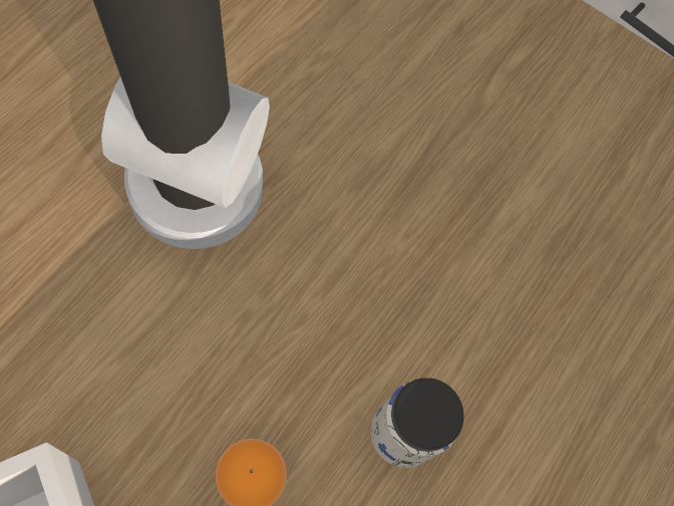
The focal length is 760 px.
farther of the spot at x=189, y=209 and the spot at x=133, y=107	the spot at x=189, y=209
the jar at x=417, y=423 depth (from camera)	608 mm
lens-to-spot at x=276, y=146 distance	813 mm
